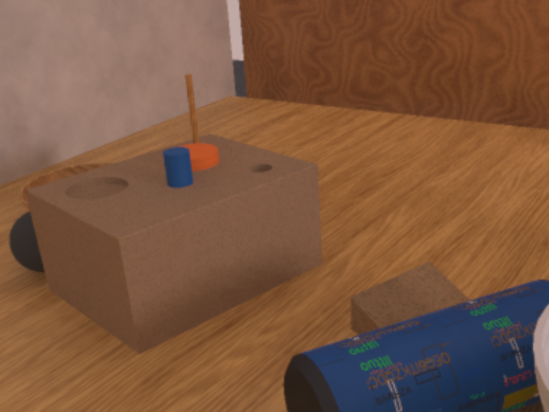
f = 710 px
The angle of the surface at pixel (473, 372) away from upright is 33 deg.
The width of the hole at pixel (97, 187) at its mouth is 1.5 inches.
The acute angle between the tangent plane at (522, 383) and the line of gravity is 6 deg.
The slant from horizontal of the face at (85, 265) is 90 deg.
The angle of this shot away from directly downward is 68 deg.
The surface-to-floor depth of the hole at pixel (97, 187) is 0.2 inches.
